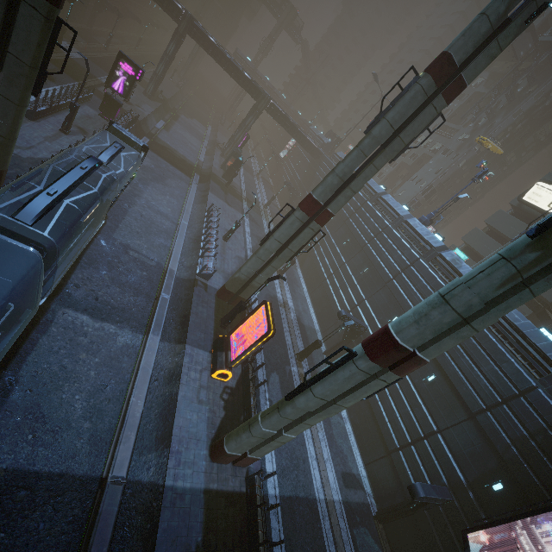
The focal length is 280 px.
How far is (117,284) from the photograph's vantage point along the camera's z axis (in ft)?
55.4

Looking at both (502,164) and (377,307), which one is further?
(502,164)

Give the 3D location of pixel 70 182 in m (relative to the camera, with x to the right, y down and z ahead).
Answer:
(-7.99, -3.64, 10.73)

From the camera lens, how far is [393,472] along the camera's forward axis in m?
18.2

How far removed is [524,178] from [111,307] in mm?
90399

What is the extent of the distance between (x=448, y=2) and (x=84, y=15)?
81666 millimetres

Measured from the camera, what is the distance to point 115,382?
13102mm

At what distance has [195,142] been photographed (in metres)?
46.2

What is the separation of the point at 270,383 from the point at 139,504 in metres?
9.63

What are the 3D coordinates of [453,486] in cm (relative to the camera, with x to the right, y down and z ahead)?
(996, 1185, 1551)

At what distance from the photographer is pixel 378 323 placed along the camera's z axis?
24.1 meters

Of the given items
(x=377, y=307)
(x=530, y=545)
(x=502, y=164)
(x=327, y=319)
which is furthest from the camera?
(x=502, y=164)

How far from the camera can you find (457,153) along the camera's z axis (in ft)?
146

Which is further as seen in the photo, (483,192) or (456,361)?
(483,192)

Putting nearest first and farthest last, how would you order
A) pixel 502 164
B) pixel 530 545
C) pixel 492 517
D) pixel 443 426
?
pixel 530 545 → pixel 492 517 → pixel 443 426 → pixel 502 164

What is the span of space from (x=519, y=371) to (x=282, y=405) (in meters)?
14.4

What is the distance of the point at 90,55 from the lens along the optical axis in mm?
36125

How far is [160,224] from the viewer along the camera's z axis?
24.0 metres

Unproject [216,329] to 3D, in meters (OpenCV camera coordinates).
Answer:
(-3.97, 3.63, 18.56)

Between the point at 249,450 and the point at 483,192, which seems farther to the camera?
the point at 483,192

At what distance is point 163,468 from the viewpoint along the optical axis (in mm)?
11336

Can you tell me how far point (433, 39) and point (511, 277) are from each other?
88226 millimetres

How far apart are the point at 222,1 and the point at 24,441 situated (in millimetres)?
106751
